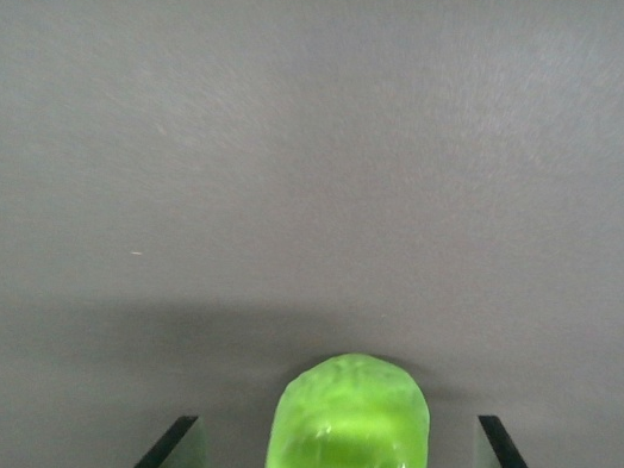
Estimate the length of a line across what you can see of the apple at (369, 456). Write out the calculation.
True size: about 6.0 cm
Opposite edges: (269, 441), (426, 465)
Size in pixels = sqrt((426 - 269)^2 + (465 - 441)^2) = 159 px
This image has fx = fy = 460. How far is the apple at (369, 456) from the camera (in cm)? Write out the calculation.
Depth = focal length * true size / size in pixels = 460 * 6.0 / 159 = 17.4 cm
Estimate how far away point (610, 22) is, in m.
0.216
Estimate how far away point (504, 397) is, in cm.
23.4
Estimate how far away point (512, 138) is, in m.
0.222
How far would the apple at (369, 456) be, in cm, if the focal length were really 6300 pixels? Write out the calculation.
Depth = focal length * true size / size in pixels = 6300 * 6.0 / 159 = 237.7 cm
